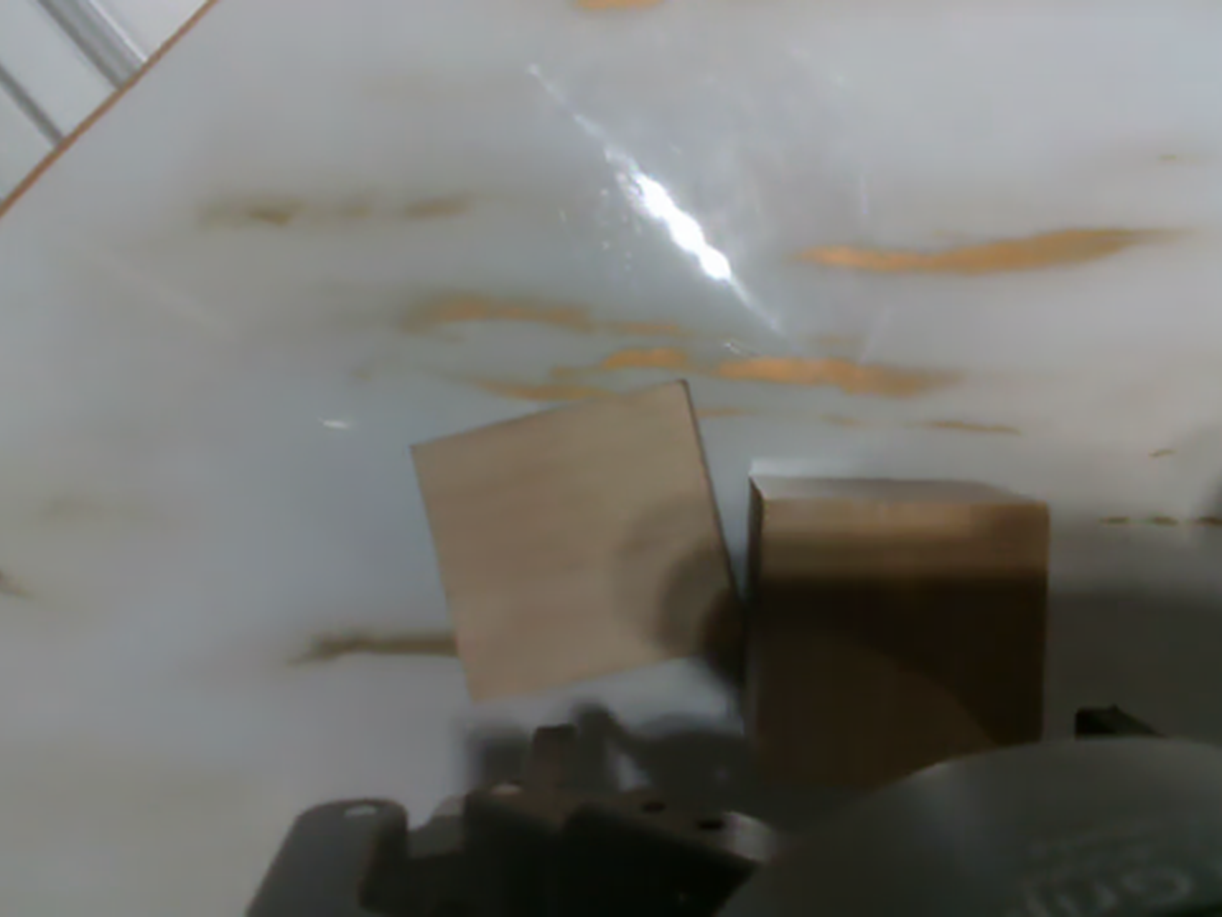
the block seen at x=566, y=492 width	5.0 cm
